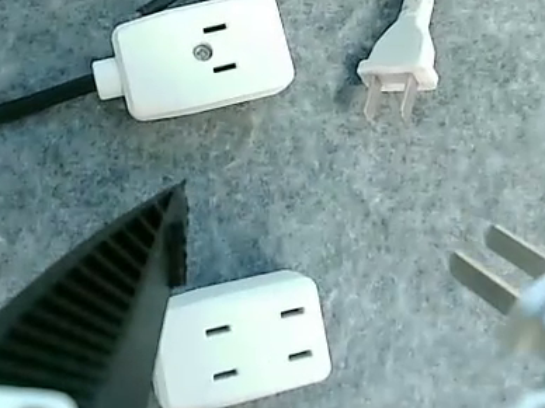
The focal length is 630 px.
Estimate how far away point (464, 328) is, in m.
0.177
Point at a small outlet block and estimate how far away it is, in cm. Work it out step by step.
Location: (239, 344)
Edges: (223, 284), (249, 401)
Apparent size = √((249 - 223)² + (401 - 284)²) = 120 px
True size ≈ 3.0 cm
Distance = focal length · true size / apparent size = 630 · 3.0 / 120 = 15.8 cm
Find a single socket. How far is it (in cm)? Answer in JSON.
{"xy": [204, 55], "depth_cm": 18.2}
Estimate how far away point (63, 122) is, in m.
0.202
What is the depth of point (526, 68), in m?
0.195
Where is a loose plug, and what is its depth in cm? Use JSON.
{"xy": [401, 55], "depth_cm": 19.3}
